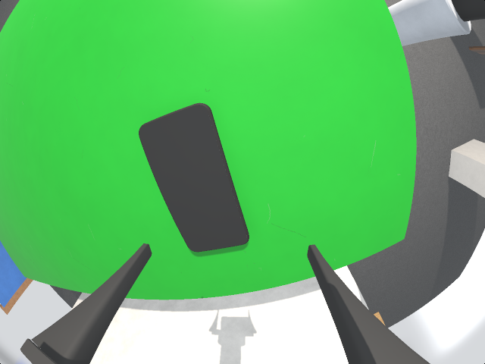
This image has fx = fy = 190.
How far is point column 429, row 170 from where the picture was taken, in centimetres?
98
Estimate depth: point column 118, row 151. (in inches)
6
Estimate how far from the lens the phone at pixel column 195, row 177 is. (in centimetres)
16
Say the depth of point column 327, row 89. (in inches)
5
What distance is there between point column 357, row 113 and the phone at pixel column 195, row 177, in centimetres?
16
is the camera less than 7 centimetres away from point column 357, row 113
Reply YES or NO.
NO
